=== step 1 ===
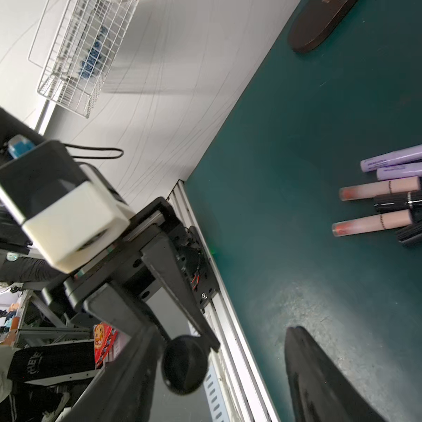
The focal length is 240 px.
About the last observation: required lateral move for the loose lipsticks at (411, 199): Right
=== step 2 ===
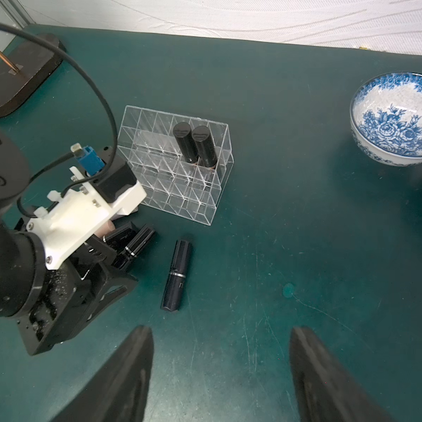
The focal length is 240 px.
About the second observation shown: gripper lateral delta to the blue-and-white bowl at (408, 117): Right by 0.246 metres
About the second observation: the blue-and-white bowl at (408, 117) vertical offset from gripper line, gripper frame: Up by 0.047 metres
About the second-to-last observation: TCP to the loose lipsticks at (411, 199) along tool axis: 0.200 metres
